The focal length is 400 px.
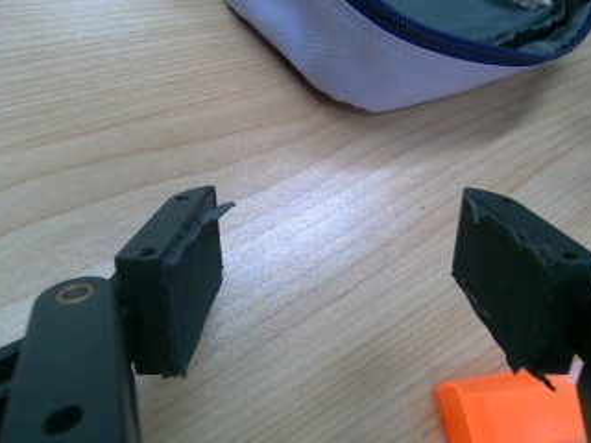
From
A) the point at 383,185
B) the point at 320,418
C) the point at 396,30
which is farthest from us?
the point at 383,185

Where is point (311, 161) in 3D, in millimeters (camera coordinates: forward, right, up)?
(150, 6, 22)

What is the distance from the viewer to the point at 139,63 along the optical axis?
0.15 meters

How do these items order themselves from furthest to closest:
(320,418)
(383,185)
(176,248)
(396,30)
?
(383,185), (396,30), (320,418), (176,248)

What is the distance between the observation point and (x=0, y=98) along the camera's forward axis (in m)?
0.13

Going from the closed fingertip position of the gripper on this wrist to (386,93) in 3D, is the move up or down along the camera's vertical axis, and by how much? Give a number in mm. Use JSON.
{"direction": "up", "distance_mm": 45}

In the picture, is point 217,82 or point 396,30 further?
point 217,82

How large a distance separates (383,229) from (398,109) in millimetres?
64

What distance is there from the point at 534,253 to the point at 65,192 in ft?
0.40

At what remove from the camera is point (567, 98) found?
0.731 feet

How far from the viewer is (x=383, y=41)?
0.446 feet

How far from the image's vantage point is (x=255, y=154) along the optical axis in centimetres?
14.5

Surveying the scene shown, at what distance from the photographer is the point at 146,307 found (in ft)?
0.22

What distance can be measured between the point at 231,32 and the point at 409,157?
0.09 metres

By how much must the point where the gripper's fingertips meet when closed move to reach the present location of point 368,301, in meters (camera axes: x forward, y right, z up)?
(0.021, 0.014, -0.030)

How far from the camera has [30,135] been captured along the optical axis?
12.6 centimetres

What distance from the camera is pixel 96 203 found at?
0.12 metres

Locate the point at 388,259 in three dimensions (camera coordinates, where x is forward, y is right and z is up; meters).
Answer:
(0.138, 0.033, -0.013)

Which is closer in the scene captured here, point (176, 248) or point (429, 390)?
point (176, 248)

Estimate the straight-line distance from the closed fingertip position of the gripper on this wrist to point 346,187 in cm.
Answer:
4.3

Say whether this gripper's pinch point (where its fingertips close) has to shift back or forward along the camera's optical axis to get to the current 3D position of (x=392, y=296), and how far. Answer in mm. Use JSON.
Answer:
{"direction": "forward", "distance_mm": 24}

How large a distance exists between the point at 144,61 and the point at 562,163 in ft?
0.64

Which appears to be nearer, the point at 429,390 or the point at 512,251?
the point at 512,251

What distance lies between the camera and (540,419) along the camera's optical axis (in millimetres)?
109

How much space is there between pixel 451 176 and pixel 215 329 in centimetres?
11.4

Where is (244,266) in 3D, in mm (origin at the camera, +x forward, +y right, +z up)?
(123, -15, -14)

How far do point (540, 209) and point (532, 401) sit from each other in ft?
0.30
